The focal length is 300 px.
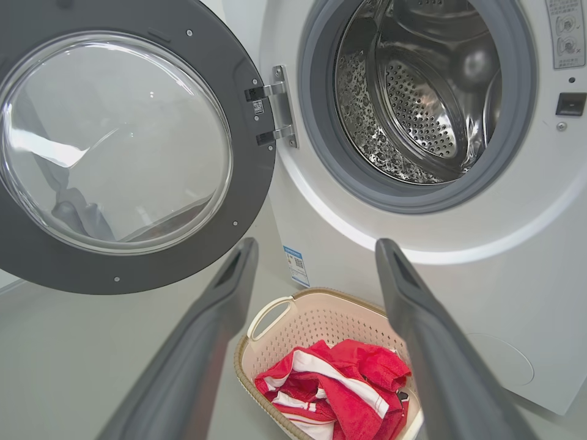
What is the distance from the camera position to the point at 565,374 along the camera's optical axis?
37.9 centimetres

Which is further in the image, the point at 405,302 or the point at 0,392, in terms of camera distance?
the point at 0,392

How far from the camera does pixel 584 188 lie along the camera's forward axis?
0.935ft

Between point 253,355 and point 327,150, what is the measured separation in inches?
15.16

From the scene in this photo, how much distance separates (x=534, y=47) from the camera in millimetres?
286

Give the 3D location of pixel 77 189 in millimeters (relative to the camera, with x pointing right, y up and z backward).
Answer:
(-288, 41, -406)

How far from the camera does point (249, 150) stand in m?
0.537

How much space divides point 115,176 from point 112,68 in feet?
0.453

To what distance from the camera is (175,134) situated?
45.9cm

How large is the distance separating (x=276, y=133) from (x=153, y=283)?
13.37 inches

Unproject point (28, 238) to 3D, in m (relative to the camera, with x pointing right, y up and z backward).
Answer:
(-0.354, -0.025, -0.397)

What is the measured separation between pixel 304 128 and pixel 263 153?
0.086m

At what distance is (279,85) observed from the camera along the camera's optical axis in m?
0.523

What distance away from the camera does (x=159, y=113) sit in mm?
438

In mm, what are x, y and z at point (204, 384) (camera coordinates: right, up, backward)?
(-21, -38, -66)

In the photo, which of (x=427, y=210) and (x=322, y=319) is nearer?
(x=427, y=210)

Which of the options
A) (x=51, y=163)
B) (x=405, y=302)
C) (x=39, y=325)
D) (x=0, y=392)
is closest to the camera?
(x=405, y=302)

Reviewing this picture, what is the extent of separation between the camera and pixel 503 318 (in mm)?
411

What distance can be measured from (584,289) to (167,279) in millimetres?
595

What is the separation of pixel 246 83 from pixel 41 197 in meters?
0.333

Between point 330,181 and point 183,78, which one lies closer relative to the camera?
point 183,78

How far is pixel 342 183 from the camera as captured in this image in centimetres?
53.2

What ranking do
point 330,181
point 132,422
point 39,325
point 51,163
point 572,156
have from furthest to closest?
1. point 39,325
2. point 330,181
3. point 51,163
4. point 572,156
5. point 132,422
